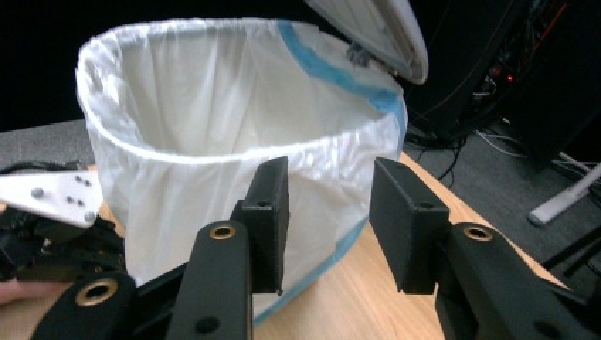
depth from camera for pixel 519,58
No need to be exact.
67 inches
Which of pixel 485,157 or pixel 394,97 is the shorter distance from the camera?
Pixel 394,97
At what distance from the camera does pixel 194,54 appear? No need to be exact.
11 inches
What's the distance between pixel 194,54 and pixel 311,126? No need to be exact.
5 inches
